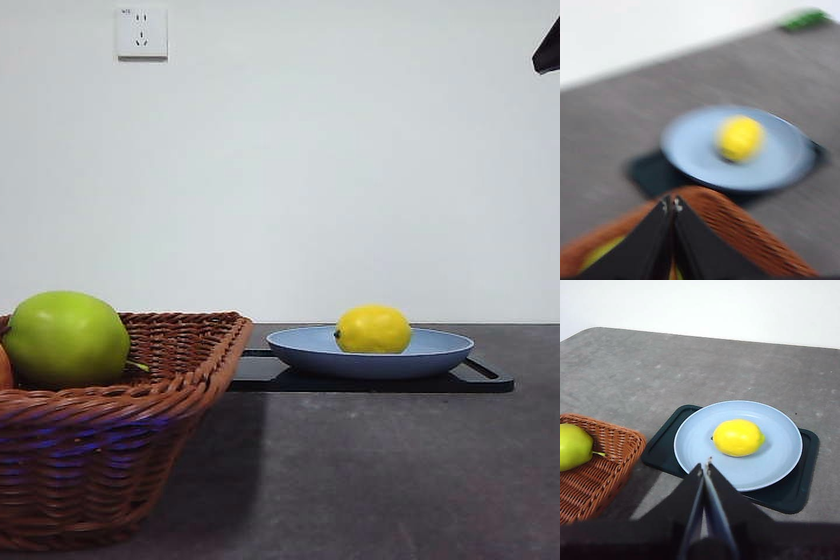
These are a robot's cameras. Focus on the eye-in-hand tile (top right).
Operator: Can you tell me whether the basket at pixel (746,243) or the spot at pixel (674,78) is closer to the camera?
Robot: The basket at pixel (746,243).
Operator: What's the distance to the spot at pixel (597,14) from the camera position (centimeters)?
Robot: 75.8 cm.
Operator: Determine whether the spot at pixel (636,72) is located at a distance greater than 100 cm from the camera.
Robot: No.
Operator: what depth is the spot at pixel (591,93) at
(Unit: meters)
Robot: 0.764 m.
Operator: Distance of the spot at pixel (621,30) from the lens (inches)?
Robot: 31.8 in.
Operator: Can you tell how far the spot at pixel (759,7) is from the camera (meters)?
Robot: 1.030 m.
